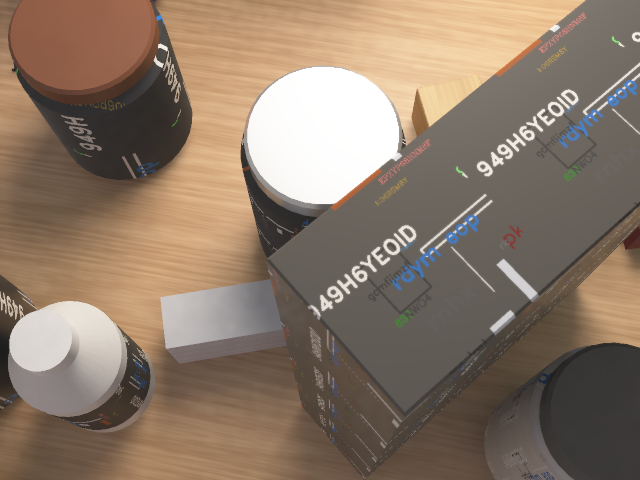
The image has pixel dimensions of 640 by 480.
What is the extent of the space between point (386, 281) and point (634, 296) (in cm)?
35.5

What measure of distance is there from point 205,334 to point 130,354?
0.046 meters

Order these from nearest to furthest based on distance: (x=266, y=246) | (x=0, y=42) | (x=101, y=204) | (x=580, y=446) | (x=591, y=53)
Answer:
(x=591, y=53), (x=580, y=446), (x=266, y=246), (x=101, y=204), (x=0, y=42)

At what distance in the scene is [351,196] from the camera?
244mm

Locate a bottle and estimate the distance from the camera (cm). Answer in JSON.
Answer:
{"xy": [80, 367], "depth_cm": 42.2}

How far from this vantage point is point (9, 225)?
56.1cm

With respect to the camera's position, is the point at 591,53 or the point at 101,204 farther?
the point at 101,204

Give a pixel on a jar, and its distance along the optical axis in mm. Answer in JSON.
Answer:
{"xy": [103, 82], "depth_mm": 462}

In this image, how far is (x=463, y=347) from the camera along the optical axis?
0.229m

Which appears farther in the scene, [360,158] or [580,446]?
[360,158]

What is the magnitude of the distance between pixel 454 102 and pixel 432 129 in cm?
29.9

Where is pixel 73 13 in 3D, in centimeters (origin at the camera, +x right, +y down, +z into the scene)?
(-13.8, -12.7, 47.6)

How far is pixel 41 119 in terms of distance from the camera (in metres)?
0.586

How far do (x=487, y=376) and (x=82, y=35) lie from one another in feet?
1.024

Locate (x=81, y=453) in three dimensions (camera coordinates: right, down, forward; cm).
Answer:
(-14.4, 12.9, 51.3)

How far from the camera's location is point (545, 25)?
1.985 feet

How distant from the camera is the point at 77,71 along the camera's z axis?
0.464m

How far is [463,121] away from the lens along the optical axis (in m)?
0.251

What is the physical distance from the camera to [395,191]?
244mm
